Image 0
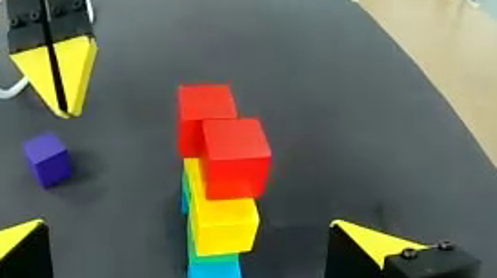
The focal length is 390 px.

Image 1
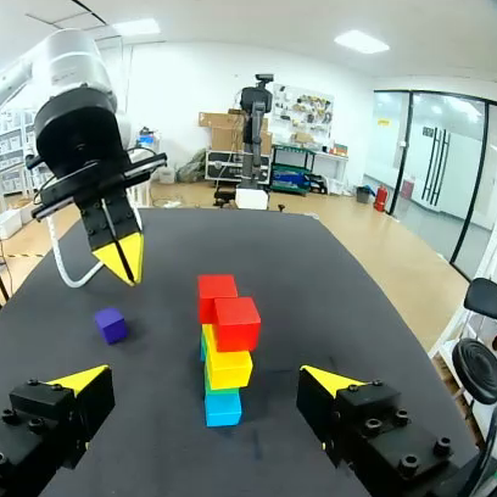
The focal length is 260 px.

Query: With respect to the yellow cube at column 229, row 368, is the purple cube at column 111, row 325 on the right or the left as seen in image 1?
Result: left
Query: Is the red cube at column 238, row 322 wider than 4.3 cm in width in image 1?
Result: no
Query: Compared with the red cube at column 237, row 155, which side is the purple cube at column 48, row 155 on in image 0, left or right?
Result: left
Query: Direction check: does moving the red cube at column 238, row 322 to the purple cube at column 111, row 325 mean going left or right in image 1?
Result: left
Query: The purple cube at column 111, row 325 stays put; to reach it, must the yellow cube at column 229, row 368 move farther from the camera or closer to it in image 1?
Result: farther
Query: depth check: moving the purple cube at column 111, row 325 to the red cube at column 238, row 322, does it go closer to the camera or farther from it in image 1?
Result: closer
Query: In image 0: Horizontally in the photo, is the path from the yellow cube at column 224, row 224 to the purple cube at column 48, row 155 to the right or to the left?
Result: left
